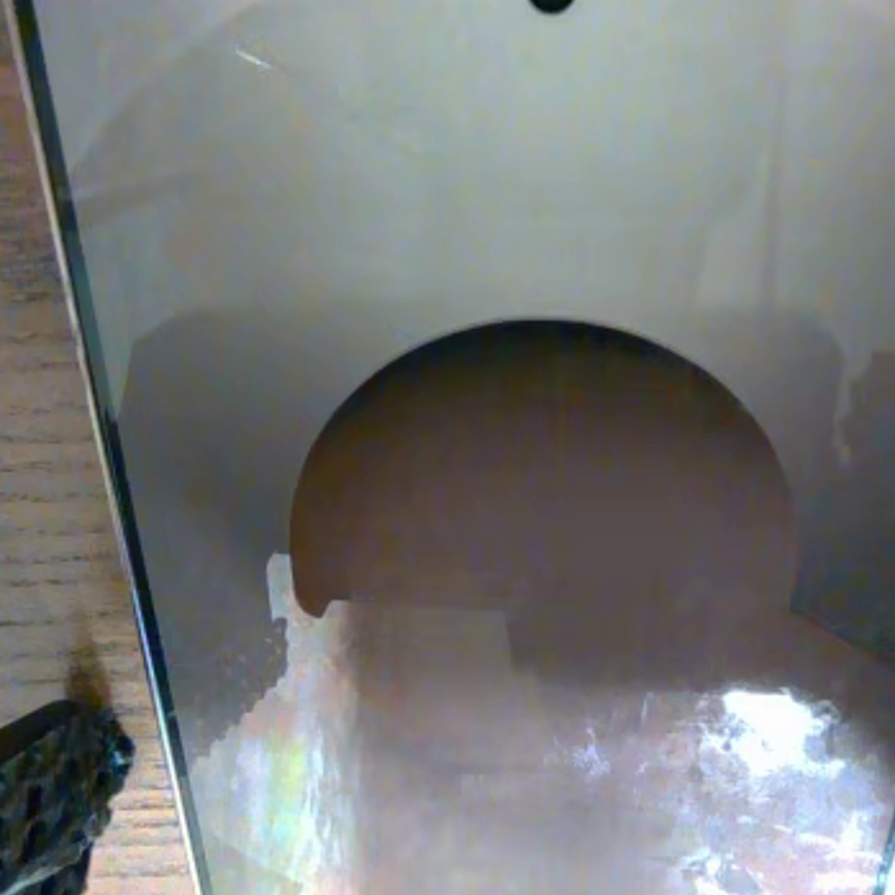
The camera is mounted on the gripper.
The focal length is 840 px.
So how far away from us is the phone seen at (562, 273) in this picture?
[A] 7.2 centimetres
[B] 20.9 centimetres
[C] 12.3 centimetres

A

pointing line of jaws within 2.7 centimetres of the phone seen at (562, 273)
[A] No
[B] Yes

A

